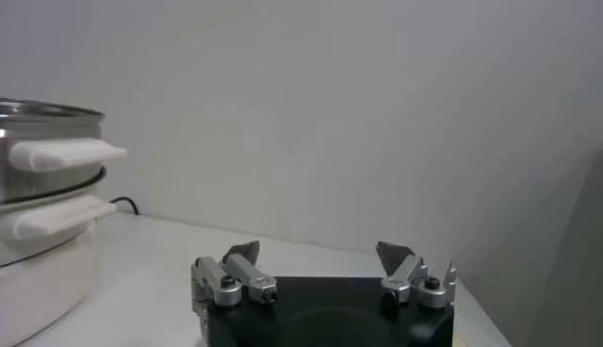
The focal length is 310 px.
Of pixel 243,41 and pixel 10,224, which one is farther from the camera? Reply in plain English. Of pixel 10,224 and pixel 243,41, the one sitting further away is pixel 243,41.
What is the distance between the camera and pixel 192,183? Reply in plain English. From the viewpoint of this photo, pixel 192,183 is 25in away.
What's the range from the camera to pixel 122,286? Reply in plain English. Relative to the camera, pixel 122,286 sits at a depth of 16in.
